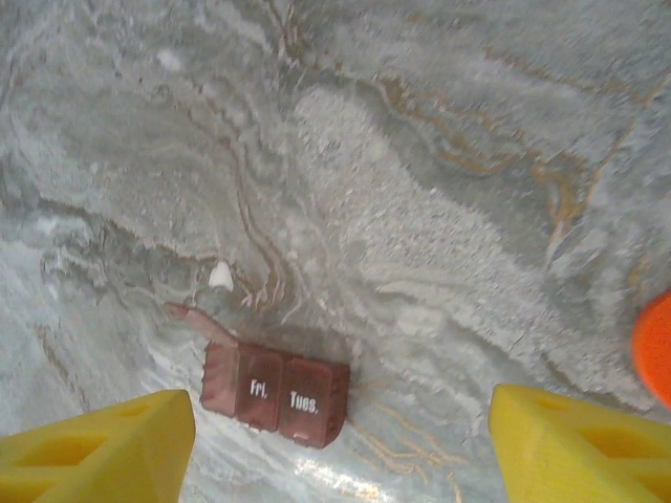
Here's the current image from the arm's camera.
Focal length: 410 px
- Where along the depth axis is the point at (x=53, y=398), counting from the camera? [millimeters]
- Approx. 342 mm
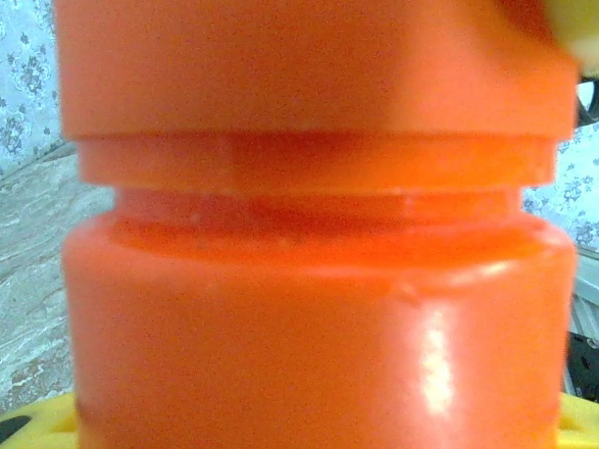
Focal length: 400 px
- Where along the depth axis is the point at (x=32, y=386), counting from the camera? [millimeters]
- Approx. 334 mm
